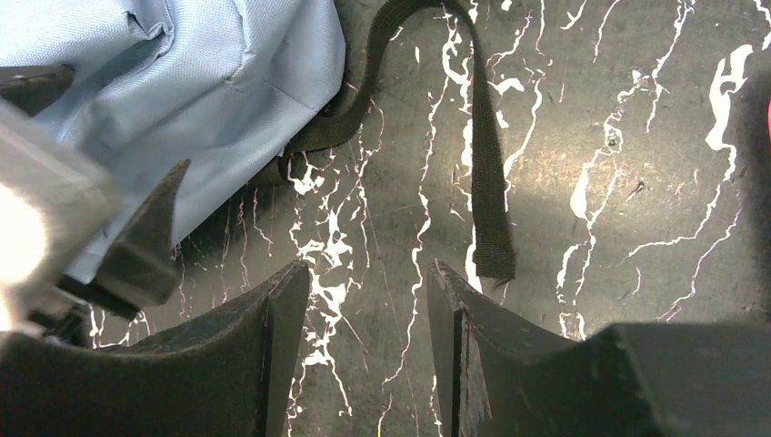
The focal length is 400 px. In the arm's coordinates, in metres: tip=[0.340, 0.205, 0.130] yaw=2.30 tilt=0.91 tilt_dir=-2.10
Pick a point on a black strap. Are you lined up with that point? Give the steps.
Black strap: at (327, 131)
Going straight down, the gripper lands at: (436, 245)
Gap right in the image: about -0.073 m
Gap up in the image: about 0.077 m
Image right, in the arm's axes = (cos(yaw), sin(yaw)) = (cos(2.30), sin(2.30)) = (-0.666, 0.746)
Image up, in the arm's axes = (-sin(yaw), cos(yaw)) = (-0.746, -0.666)
Move = gap right * image right + gap up * image up = -0.073 * (-0.666, 0.746) + 0.077 * (-0.746, -0.666) = (-0.009, -0.106) m
New position = tip + move = (0.340, 0.205) + (-0.009, -0.106) = (0.331, 0.099) m
Length of the move = sqrt((-0.009)^2 + (-0.106)^2) = 0.106 m
Lined up (within 0.02 m)? 0.106 >= 0.02, so no
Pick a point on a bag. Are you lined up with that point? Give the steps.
Bag: at (210, 76)
Going straight down, the gripper lands at: (436, 245)
Gap right in the image: about -0.087 m
Gap up in the image: about 0.087 m
Image right, in the arm's axes = (cos(yaw), sin(yaw)) = (cos(2.30), sin(2.30)) = (-0.666, 0.746)
Image up, in the arm's axes = (-sin(yaw), cos(yaw)) = (-0.746, -0.666)
Move = gap right * image right + gap up * image up = -0.087 * (-0.666, 0.746) + 0.087 * (-0.746, -0.666) = (-0.007, -0.123) m
New position = tip + move = (0.340, 0.205) + (-0.007, -0.123) = (0.333, 0.082) m
Length of the move = sqrt((-0.007)^2 + (-0.123)^2) = 0.123 m
Lined up (within 0.02 m)? 0.123 >= 0.02, so no
